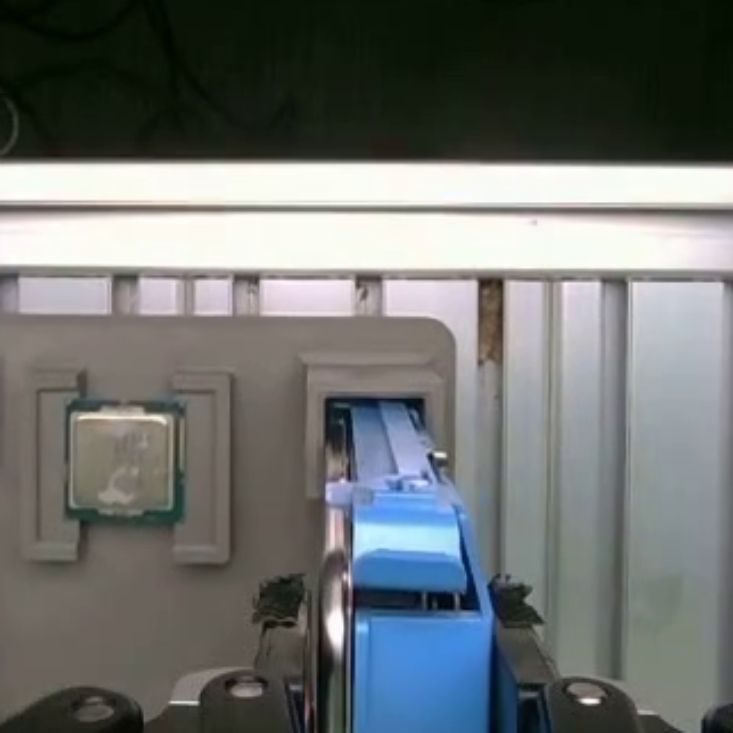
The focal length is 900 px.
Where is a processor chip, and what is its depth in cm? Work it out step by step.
Pixel: (124, 449)
Edges: (124, 404), (124, 520)
Size in the image = 520 - 404 = 116 px
Real size ≈ 3.6 cm
Depth = focal length * real size / size in the image = 900 * 3.6 / 116 = 27.9 cm
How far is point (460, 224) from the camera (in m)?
0.295
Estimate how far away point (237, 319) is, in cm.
29.0
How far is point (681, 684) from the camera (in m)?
0.294
